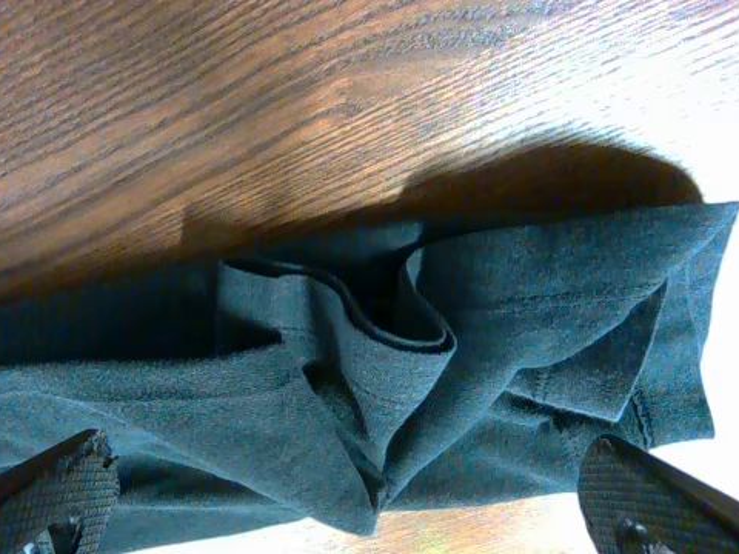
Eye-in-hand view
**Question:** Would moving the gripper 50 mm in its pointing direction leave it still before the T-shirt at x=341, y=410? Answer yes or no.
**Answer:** Yes

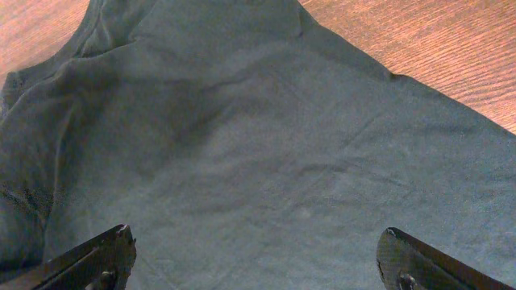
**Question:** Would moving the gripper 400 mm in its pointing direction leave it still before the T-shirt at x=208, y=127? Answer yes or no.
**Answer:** No

